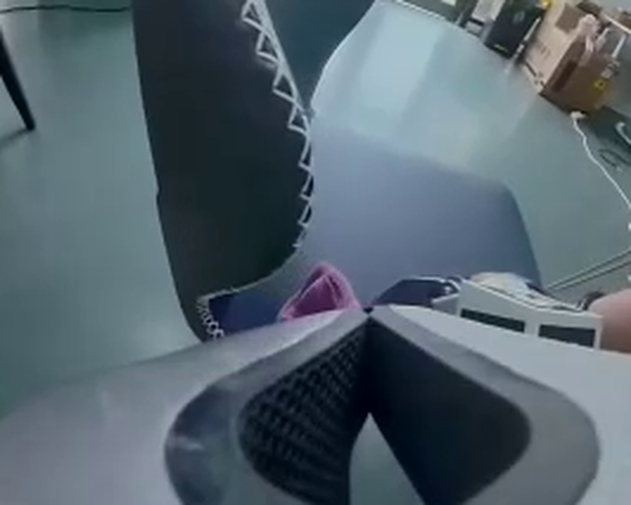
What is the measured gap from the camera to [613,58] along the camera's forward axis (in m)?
1.79

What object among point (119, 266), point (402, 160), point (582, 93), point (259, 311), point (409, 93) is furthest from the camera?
point (582, 93)

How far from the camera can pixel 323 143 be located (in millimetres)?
502

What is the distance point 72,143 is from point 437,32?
2663 mm

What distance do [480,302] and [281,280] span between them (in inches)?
8.27

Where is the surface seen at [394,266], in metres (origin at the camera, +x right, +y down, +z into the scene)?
(0.091, 0.019, 0.416)

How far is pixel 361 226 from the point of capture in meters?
0.44

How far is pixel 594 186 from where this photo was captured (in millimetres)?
1531

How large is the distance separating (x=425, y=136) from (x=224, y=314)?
4.388 feet

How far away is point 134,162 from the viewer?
36.95 inches

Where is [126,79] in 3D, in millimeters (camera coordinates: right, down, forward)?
(-703, -574, 1124)

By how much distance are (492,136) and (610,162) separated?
0.99m

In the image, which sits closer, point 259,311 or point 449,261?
point 259,311

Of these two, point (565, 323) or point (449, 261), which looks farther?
point (449, 261)

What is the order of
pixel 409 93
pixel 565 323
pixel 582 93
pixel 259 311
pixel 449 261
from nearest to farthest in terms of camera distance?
pixel 565 323
pixel 259 311
pixel 449 261
pixel 409 93
pixel 582 93

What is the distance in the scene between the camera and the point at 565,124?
75.56 inches

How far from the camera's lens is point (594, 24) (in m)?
1.74

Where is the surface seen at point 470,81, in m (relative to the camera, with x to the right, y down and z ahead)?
(0.977, -1.029, 1.915)

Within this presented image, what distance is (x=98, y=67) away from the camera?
112.1 cm

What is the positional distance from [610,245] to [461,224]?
1300mm

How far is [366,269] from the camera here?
40.8 centimetres

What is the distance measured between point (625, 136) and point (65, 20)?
12.239 feet

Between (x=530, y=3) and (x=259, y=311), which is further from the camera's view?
(x=530, y=3)
